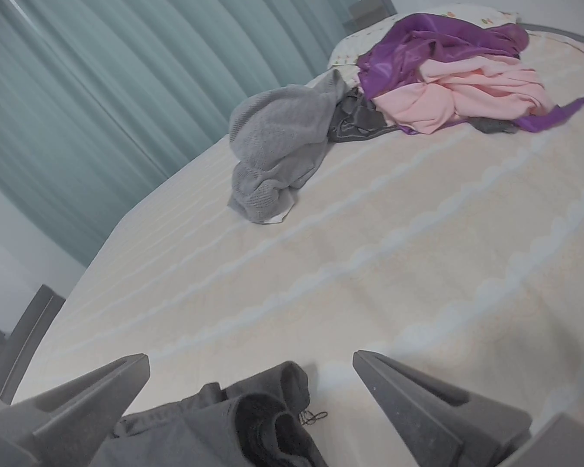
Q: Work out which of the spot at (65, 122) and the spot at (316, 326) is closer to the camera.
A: spot at (316, 326)
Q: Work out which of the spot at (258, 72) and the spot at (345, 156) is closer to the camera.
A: spot at (345, 156)
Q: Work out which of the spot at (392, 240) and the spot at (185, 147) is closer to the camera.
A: spot at (392, 240)
